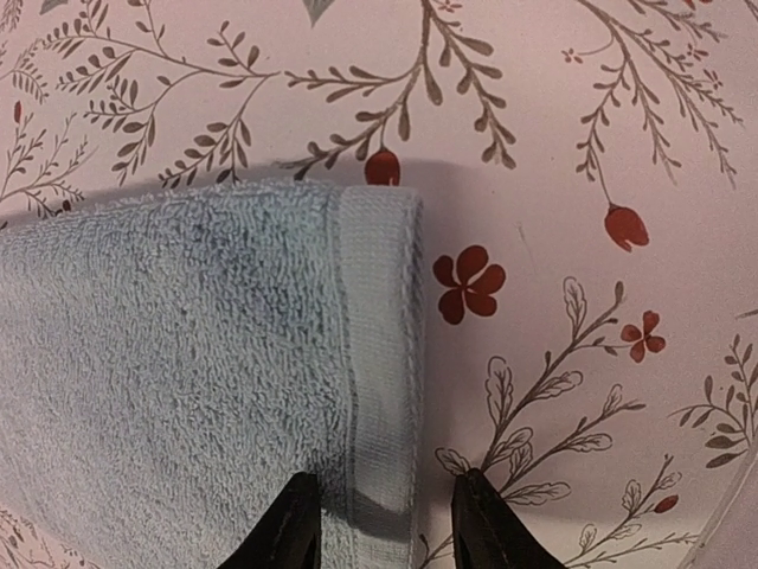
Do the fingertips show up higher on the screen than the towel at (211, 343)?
No.
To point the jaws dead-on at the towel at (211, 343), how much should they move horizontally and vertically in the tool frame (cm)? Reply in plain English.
Jog 4.3 cm to the left and 3.3 cm up.
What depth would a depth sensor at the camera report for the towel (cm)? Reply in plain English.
Estimated at 9.4 cm.
